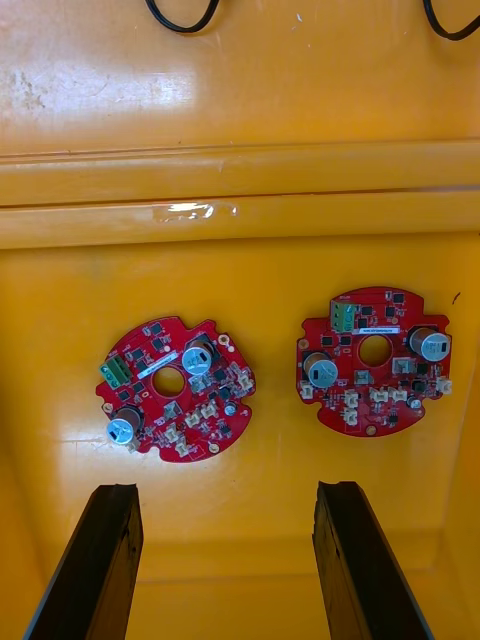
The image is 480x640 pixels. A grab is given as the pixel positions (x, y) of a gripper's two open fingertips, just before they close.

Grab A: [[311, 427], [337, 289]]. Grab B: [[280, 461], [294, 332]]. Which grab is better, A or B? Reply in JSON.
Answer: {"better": "A", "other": "slips"}

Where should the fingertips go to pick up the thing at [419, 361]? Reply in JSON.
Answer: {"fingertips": [[320, 428], [356, 292]]}

